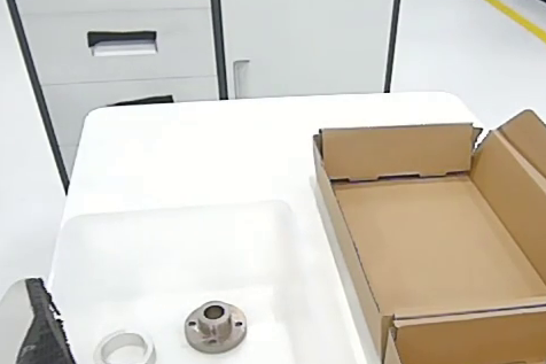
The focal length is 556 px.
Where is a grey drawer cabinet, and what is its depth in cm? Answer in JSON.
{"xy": [197, 6], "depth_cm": 106.5}
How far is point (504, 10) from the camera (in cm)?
358.2
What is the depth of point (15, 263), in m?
1.499
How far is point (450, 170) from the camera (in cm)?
73.3
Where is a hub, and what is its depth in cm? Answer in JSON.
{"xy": [215, 325], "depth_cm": 48.8}
